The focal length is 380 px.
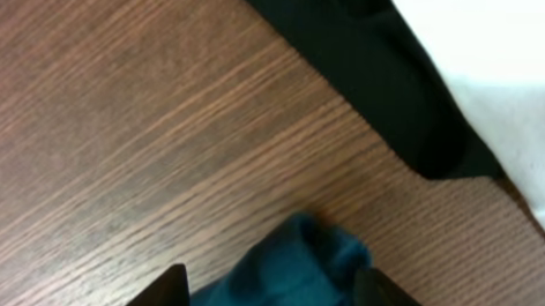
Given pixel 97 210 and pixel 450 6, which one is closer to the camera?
pixel 450 6

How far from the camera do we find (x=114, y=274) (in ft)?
0.48

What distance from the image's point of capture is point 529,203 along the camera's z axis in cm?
10.9

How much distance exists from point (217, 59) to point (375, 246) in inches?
3.33

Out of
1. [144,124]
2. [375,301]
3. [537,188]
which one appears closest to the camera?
[375,301]

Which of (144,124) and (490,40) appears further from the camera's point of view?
(144,124)

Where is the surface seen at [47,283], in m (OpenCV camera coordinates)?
(-0.090, 0.052, 0.152)

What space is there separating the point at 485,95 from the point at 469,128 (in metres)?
0.01

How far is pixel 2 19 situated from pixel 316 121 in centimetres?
13.6

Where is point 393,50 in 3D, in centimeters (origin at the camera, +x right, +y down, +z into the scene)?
(3.8, -3.2, 11.5)

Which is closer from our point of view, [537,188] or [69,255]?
[537,188]

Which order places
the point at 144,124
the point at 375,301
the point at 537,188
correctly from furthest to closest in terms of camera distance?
the point at 144,124, the point at 537,188, the point at 375,301

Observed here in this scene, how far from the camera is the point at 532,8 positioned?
0.09 meters

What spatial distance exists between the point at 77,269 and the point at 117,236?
0.02m

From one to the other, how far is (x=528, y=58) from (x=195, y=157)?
0.11 m

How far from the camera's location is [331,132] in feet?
0.41

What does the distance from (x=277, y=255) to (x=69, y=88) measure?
103 millimetres

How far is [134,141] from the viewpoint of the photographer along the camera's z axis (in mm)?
142

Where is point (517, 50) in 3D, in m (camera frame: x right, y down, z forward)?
(0.064, -0.027, 0.095)

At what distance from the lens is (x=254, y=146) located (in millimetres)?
132

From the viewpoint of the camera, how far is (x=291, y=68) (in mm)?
129

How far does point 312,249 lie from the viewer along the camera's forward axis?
0.12 meters

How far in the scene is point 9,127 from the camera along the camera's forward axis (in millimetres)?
154
